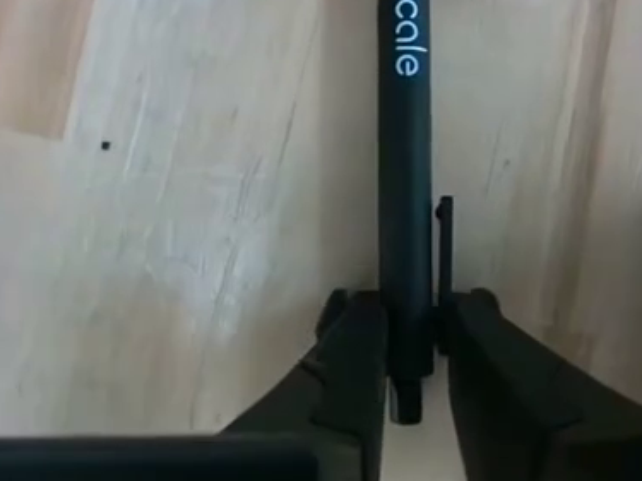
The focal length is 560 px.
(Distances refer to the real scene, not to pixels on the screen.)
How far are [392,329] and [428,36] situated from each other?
5.0 cm

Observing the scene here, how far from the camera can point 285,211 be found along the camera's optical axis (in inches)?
3.80

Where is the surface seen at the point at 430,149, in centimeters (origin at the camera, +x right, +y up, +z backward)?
(1.9, 1.5, -9.3)

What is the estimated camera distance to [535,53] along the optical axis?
95 mm

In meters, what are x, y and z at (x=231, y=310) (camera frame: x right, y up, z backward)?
(-0.015, -0.012, -0.097)

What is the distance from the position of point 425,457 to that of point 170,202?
0.206ft

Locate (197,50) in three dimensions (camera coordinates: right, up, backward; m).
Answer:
(-0.021, 0.032, -0.095)

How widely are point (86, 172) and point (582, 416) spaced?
83 mm

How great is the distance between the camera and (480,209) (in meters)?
0.096

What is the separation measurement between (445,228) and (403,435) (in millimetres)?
37

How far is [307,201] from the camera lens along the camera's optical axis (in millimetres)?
96

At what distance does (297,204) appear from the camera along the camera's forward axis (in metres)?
0.096

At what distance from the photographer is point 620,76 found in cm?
9.5

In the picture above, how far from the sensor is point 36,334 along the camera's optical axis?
0.098 meters

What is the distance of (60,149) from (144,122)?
1.5cm

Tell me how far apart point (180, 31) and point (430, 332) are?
0.217ft

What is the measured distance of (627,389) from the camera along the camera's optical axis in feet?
0.319

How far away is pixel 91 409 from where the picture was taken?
98 millimetres
